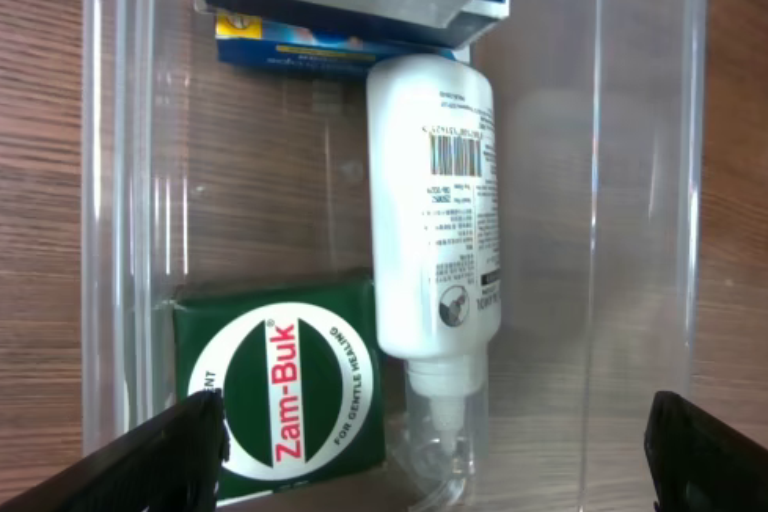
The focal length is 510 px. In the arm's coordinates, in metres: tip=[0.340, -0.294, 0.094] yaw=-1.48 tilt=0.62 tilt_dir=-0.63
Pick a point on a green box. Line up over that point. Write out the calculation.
Green box: at (275, 344)
Going straight down, the gripper lands at: (341, 343)
Gap right in the image ≈ -0.020 m
Gap up in the image ≈ 0.001 m
Image right, in the arm's axes = (cos(yaw), sin(yaw)) = (cos(-1.48), sin(-1.48)) = (0.091, -0.996)
Image up, in the arm's axes = (-sin(yaw), cos(yaw)) = (0.996, 0.091)
Move = gap right × image right + gap up × image up = -0.020 × (0.091, -0.996) + 0.001 × (0.996, 0.091) = (-0.001, 0.020) m
Target = tip + move = (0.340, -0.294) + (-0.001, 0.020) = (0.339, -0.274) m
Length of the move = √((-0.001)² + 0.020²) = 0.02002 m
Already lined up (within 0.02 m)? 0.02002 ≥ 0.02, so no
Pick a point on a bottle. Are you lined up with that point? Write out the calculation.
Bottle: at (435, 248)
Going straight down, the gripper lands at: (341, 343)
Gap right in the image ≈ 0.025 m
Gap up in the image ≈ 0.029 m
Image right, in the arm's axes = (cos(yaw), sin(yaw)) = (cos(-1.48), sin(-1.48)) = (0.091, -0.996)
Image up, in the arm's axes = (-sin(yaw), cos(yaw)) = (0.996, 0.091)
Move = gap right × image right + gap up × image up = 0.025 × (0.091, -0.996) + 0.029 × (0.996, 0.091) = (0.031, -0.022) m
Target = tip + move = (0.340, -0.294) + (0.031, -0.022) = (0.371, -0.316) m
Length of the move = √(0.031² + (-0.022)²) = 0.038 m
Lined up (within 0.02 m)? 0.038 ≥ 0.02, so no
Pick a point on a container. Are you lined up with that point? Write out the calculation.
Container: at (226, 146)
Going straight down, the gripper lands at: (341, 343)
Gap right in the image ≈ -0.031 m
Gap up in the image ≈ 0.063 m
Image right, in the arm's axes = (cos(yaw), sin(yaw)) = (cos(-1.48), sin(-1.48)) = (0.091, -0.996)
Image up, in the arm's axes = (-sin(yaw), cos(yaw)) = (0.996, 0.091)
Move = gap right × image right + gap up × image up = -0.031 × (0.091, -0.996) + 0.063 × (0.996, 0.091) = (0.060, 0.037) m
Target = tip + move = (0.340, -0.294) + (0.060, 0.037) = (0.400, -0.257) m
Length of the move = √(0.060² + 0.037²) = 0.070 m
Lined up (within 0.02 m)? 0.070 ≥ 0.02, so no
